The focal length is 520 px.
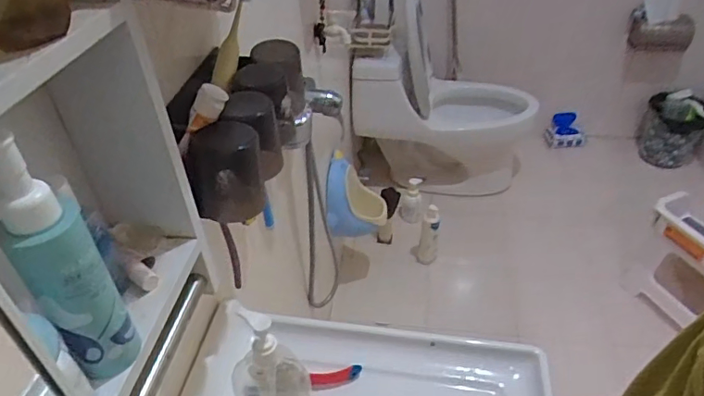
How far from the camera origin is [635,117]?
7.768ft

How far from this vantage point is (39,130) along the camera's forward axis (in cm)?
39.7

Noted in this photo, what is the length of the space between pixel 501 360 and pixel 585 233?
136.4cm

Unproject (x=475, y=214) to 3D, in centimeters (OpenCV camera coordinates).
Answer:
(49.5, 6.5, 206.6)

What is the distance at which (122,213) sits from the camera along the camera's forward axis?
1.473ft

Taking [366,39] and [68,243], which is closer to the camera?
[68,243]

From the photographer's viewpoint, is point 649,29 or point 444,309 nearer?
point 444,309

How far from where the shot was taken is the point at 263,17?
1.211 meters

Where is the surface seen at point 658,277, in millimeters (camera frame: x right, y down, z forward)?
(1005, 260, 1695)

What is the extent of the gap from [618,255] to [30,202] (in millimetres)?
1858

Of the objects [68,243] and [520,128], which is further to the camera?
[520,128]

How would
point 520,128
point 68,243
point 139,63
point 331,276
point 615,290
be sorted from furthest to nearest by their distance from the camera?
1. point 520,128
2. point 615,290
3. point 331,276
4. point 139,63
5. point 68,243

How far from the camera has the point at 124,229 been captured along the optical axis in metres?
0.455

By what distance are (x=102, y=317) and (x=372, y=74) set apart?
5.156 ft

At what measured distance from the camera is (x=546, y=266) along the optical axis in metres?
1.876

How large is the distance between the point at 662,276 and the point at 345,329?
54.99 inches

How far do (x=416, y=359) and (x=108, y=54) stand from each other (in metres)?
0.548

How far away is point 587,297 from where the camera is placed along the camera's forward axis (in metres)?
1.766

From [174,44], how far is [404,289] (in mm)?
1330

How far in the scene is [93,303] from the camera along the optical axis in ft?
1.046

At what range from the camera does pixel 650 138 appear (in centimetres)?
214.9

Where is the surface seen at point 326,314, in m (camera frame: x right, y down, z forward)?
(-0.070, 0.320, 1.423)

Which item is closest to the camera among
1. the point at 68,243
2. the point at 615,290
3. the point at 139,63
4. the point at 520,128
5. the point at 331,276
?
the point at 68,243
